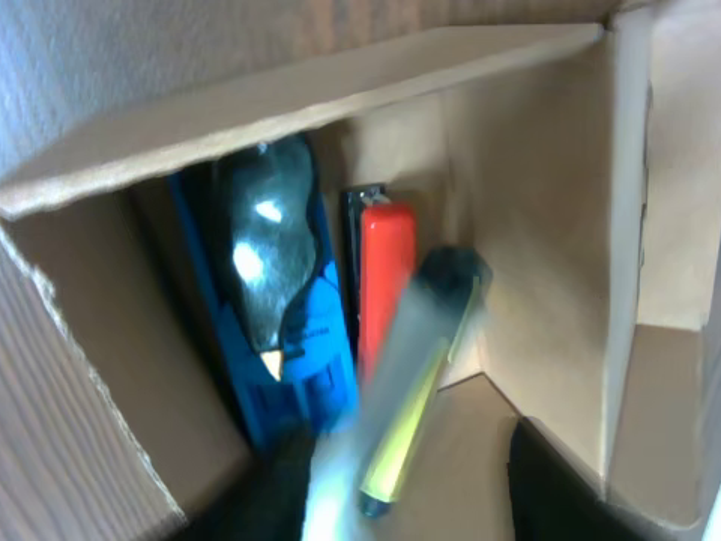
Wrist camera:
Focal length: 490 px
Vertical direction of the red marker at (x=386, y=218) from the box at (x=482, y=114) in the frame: down
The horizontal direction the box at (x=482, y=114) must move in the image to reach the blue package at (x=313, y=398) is left.
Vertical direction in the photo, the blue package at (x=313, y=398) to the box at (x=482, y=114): up.
